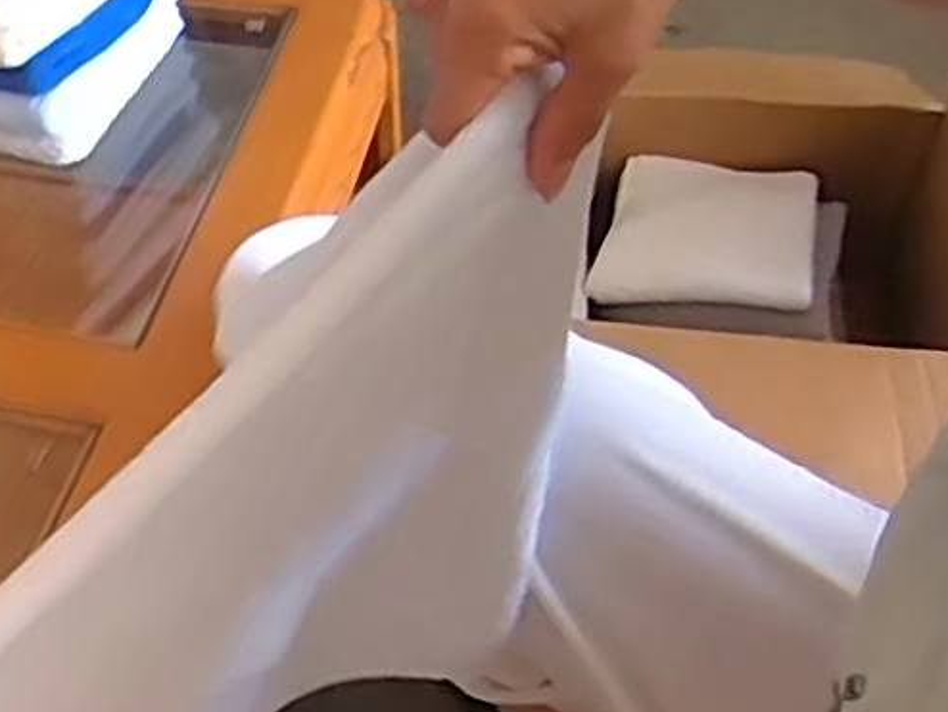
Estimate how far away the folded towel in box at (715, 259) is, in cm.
95.7
